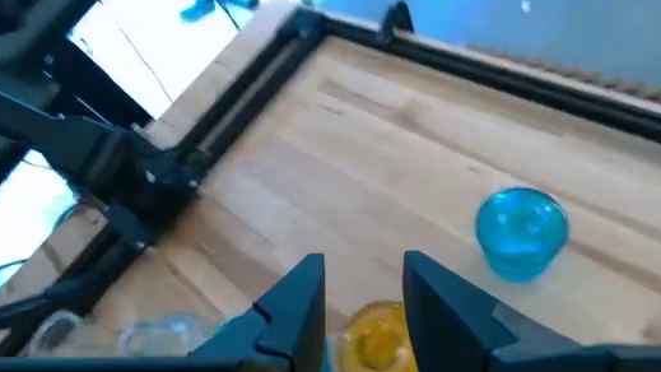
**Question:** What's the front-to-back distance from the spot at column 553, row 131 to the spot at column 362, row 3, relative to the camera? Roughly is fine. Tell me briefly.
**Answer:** 64in farther.

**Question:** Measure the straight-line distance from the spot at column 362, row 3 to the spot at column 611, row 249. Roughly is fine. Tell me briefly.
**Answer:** The distance is about 77in.

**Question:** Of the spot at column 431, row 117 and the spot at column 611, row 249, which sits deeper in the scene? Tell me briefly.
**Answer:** I'd go with the spot at column 431, row 117.

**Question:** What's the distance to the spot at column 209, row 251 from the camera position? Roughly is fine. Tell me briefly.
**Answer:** The spot at column 209, row 251 sits about 21in away.

